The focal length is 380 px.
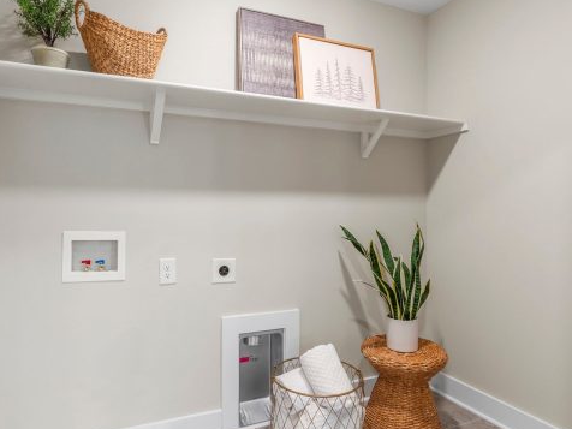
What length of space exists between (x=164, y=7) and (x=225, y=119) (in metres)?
0.50

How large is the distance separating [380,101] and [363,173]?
40 cm

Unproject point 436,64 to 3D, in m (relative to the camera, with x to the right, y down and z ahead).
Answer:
(0.81, -0.81, 2.10)

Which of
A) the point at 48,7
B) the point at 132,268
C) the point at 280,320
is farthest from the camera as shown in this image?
the point at 280,320

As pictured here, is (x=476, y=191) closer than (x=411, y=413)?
No

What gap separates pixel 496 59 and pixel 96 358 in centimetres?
215

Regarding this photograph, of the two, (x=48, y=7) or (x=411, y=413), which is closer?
(x=48, y=7)

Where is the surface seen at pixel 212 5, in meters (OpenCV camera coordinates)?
(-0.32, -0.90, 1.60)

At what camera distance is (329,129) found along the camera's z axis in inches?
73.4

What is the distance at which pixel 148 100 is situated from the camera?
143 cm

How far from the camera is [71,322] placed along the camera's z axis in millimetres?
1376

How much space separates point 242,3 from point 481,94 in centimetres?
120

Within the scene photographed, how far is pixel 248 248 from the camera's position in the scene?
1.68 m

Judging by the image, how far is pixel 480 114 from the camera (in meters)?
1.87

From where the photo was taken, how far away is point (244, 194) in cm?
167

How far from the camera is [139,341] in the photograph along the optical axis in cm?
148

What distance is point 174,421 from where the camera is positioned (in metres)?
1.54

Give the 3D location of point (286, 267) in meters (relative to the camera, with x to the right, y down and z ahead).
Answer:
(0.00, 0.25, 1.77)

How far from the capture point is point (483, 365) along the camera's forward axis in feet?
6.13

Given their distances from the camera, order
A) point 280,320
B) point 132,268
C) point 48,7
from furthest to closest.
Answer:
point 280,320, point 132,268, point 48,7

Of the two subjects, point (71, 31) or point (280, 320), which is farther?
point (280, 320)

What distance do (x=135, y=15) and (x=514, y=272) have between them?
1930mm

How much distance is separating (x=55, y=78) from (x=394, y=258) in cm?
169
